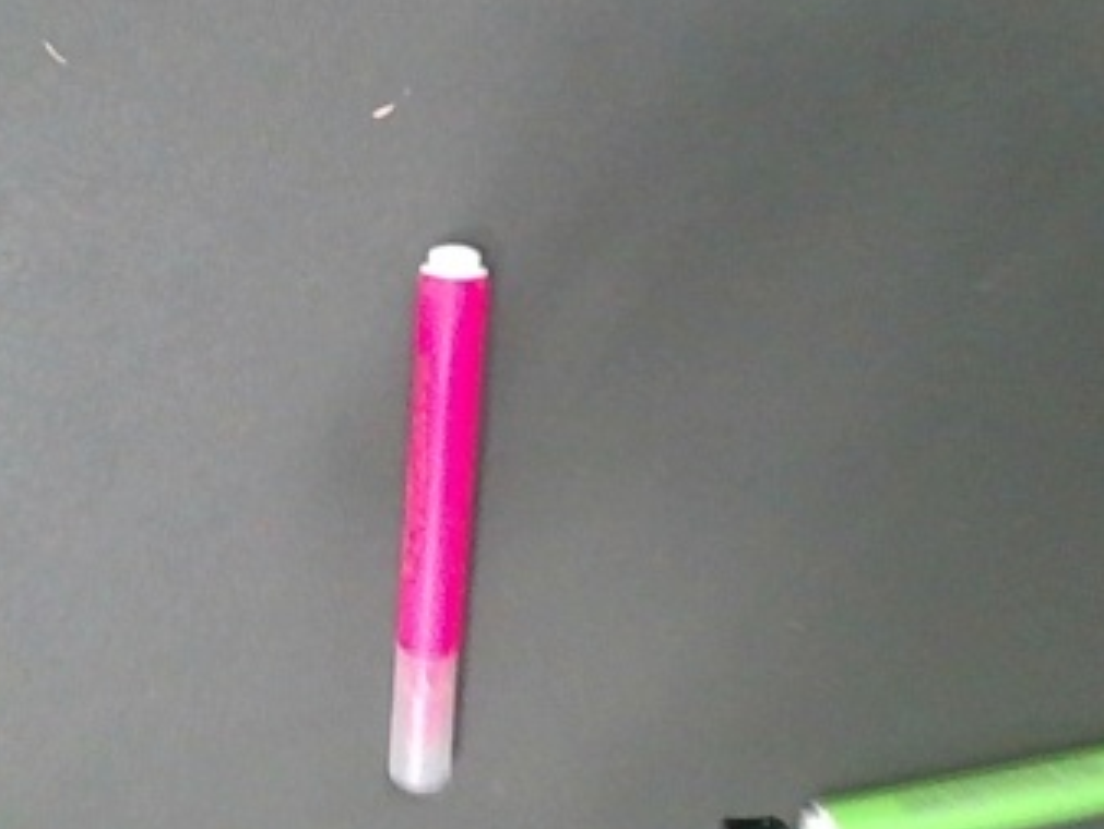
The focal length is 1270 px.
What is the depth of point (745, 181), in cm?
30.3
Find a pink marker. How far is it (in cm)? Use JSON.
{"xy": [440, 516], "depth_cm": 30.8}
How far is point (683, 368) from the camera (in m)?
0.311
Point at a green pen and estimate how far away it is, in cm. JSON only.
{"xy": [1053, 784], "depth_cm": 33.0}
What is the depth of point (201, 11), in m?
0.286
